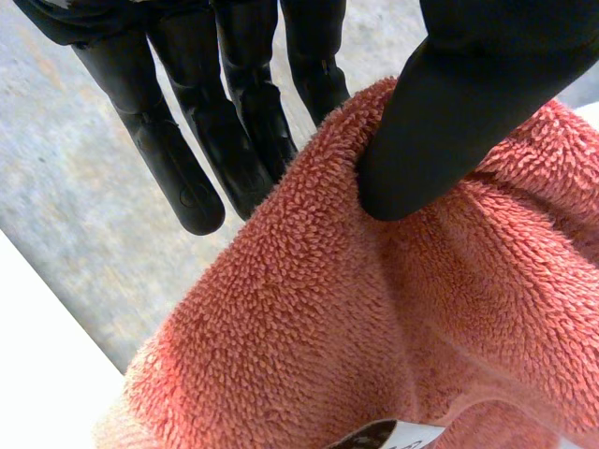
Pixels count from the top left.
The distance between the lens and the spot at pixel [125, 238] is 27 in.
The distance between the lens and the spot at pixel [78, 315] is 27 in.
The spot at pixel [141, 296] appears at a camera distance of 28 in.
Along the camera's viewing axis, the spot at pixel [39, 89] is 24 in out.
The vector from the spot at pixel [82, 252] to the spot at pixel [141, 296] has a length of 5 in.
